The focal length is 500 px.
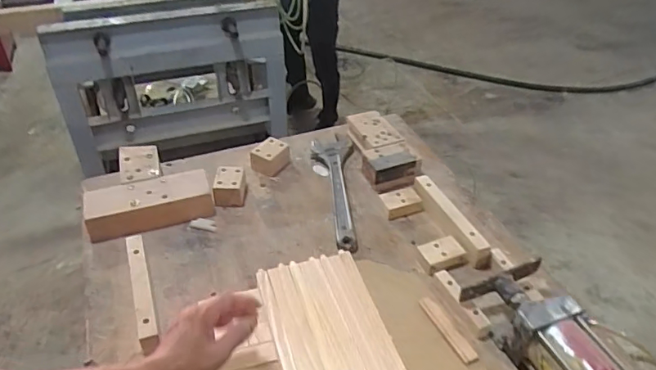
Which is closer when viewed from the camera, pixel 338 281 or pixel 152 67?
pixel 338 281

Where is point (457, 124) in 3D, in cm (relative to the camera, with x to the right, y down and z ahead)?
(73.3, -34.4, 285.2)

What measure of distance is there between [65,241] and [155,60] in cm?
82.4

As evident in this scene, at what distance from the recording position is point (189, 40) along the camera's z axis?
1.749m

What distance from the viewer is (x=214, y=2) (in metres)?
1.744

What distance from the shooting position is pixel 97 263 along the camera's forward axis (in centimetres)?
89.9

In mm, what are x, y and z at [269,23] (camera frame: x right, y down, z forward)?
(-216, -597, 1863)

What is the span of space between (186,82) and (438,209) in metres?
1.658

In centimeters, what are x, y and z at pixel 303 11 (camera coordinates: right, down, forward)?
(-9.0, -64.9, 189.2)

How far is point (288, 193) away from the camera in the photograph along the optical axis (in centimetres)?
106.2

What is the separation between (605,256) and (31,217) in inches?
93.96

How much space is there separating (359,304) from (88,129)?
1486mm

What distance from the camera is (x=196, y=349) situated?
0.561 metres

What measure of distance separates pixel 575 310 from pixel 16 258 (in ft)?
6.760

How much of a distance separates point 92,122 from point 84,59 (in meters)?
0.244

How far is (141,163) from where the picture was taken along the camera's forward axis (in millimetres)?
1022

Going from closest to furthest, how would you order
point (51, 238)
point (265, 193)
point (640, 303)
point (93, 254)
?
point (93, 254)
point (265, 193)
point (640, 303)
point (51, 238)

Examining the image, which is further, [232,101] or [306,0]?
[232,101]

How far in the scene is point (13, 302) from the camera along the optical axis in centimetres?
184.3

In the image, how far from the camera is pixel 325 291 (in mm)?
767

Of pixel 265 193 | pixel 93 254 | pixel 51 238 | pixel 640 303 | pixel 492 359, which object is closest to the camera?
pixel 492 359

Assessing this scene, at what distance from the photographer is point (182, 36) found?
67.77 inches

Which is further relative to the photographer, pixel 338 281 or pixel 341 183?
pixel 341 183
